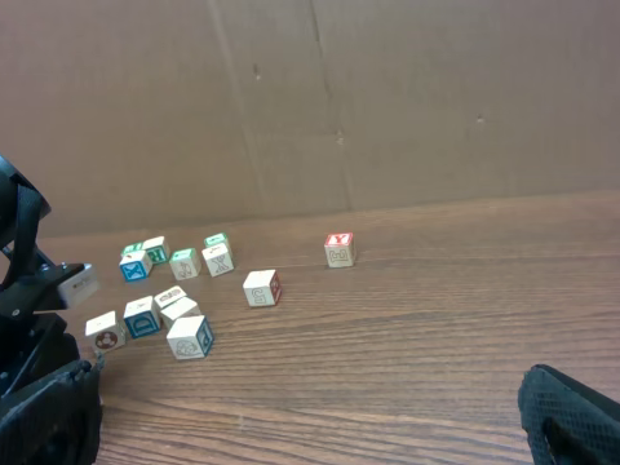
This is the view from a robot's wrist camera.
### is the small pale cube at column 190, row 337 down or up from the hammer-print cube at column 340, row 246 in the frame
Down.

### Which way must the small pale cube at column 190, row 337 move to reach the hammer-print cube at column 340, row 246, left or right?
Right.

